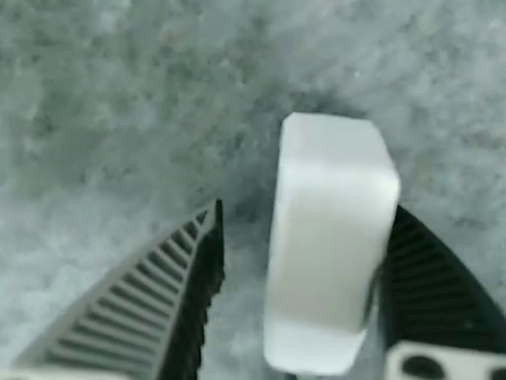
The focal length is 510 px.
Prompt: Length of the white block at pixel 337,192? [cm]
Response: 5.6 centimetres

Prompt: gripper aperture needed for the white block at pixel 337,192? [cm]
Response: 2.2 centimetres

